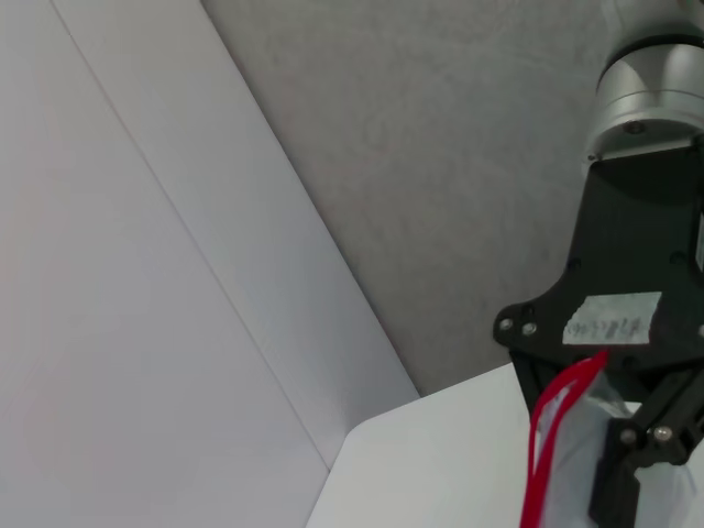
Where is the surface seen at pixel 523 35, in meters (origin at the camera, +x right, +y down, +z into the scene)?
(0.224, -0.291, 0.849)

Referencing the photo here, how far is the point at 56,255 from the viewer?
51.7cm

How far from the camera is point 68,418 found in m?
0.470

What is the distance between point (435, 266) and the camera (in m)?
0.979

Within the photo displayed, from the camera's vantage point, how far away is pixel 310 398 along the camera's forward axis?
2.521 ft

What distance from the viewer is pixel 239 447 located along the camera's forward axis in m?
0.624

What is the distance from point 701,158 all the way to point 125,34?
67.1cm

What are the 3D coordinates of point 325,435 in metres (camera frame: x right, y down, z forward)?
(-0.022, 0.192, 0.766)

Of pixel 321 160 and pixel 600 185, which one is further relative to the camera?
pixel 321 160

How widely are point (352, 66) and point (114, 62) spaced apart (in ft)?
1.127

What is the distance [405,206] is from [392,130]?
0.109 m

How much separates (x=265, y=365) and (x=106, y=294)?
21.1 cm

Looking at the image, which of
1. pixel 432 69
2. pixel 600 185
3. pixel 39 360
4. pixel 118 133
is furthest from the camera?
pixel 432 69

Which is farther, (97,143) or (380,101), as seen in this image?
(380,101)

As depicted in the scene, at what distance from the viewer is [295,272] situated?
847 millimetres

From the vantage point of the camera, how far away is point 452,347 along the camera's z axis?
1.017 meters

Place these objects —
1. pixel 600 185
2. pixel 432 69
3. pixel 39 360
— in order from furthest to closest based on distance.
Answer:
1. pixel 432 69
2. pixel 39 360
3. pixel 600 185

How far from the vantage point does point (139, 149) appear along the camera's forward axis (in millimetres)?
663

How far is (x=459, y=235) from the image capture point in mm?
955

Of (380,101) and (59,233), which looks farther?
(380,101)

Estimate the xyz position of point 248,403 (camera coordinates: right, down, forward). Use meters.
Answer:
(-0.095, 0.134, 0.659)

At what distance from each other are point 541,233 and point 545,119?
155 mm

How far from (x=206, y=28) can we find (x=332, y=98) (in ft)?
0.627
